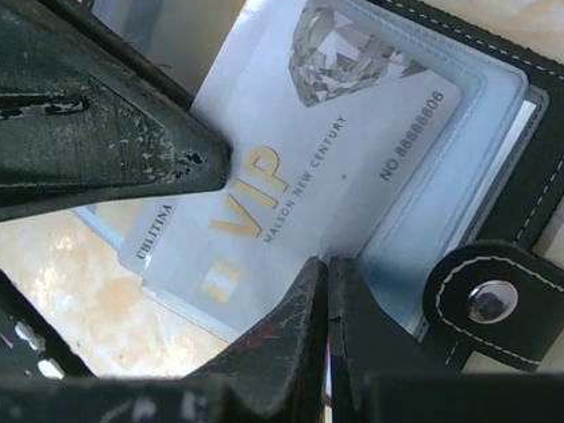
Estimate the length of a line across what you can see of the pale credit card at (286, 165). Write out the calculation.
Actual size ≈ 9.1 cm
Endpoints: (198, 320), (366, 27)
Apparent size = sqrt((366 - 198)^2 + (320 - 27)^2) = 338 px
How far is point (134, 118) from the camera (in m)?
0.127
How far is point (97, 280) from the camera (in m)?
0.195
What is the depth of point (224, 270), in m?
0.158
